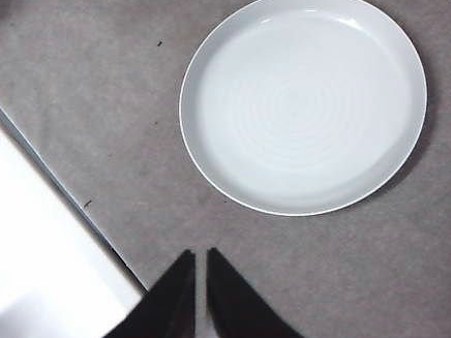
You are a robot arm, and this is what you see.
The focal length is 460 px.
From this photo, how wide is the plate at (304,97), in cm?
Roughly 18.6 cm.
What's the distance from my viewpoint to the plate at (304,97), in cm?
The depth is 37.3 cm.
